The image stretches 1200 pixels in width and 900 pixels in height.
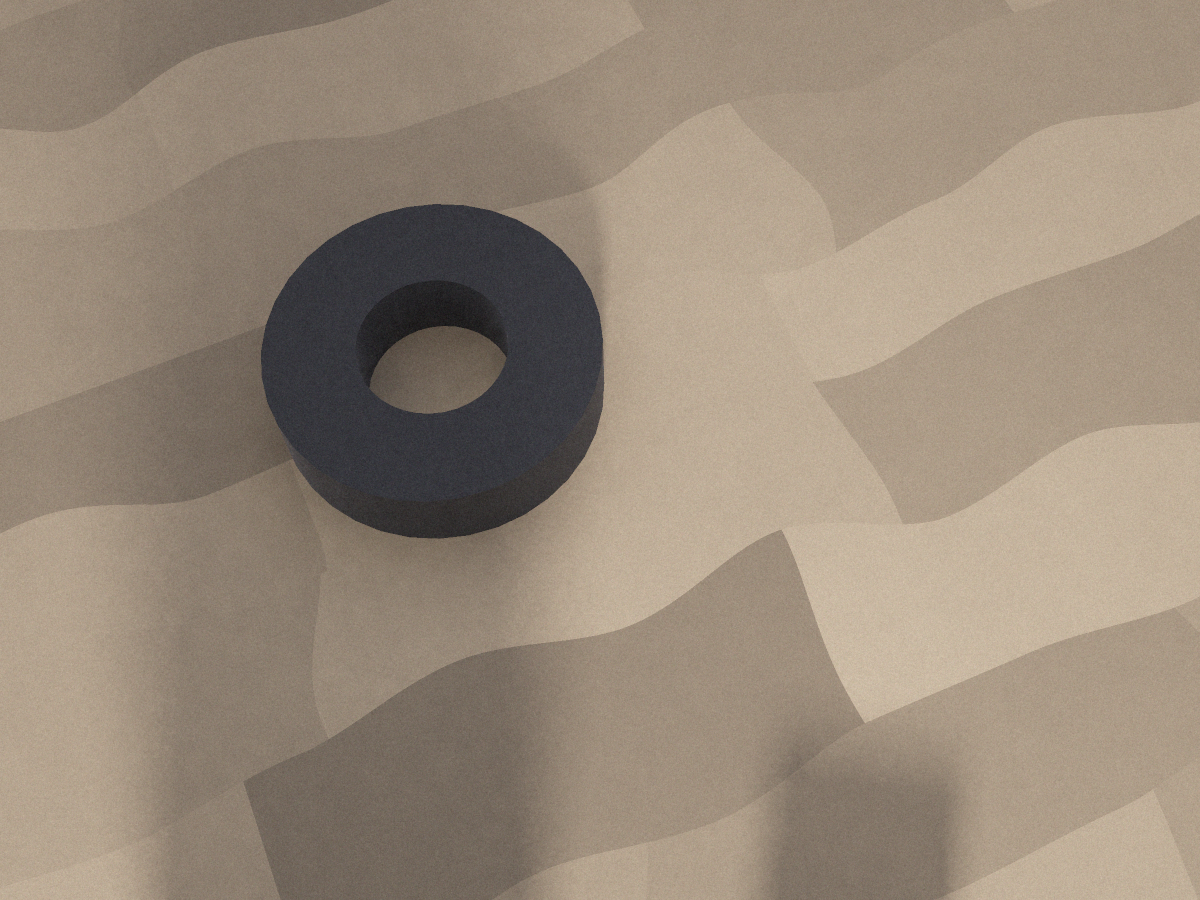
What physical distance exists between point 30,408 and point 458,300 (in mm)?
97

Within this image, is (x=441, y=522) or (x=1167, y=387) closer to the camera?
(x=441, y=522)

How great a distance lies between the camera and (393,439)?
1.013 feet

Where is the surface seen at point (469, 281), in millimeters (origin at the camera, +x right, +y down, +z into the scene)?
(-28, -36, 325)

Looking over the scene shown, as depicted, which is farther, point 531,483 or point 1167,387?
point 1167,387

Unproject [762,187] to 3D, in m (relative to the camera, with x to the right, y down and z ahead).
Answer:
(0.038, -0.061, 0.357)

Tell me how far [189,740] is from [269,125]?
151 millimetres

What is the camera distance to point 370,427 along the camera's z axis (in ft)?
1.02

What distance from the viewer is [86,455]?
0.33m

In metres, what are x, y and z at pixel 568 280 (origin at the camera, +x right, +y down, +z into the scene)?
(-0.007, -0.036, 0.325)

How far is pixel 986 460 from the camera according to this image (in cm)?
32.5

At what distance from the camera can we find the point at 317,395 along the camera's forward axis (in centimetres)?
31.3

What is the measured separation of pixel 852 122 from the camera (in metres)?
0.36

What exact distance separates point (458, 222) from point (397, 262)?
0.053 ft

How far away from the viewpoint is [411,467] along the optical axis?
1.004 ft

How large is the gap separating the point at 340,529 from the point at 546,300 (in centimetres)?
6.5

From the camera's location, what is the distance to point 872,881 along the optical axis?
0.943 ft

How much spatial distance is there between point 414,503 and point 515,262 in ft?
0.19

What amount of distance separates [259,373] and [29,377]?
0.168ft

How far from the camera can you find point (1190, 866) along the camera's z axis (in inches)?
11.32
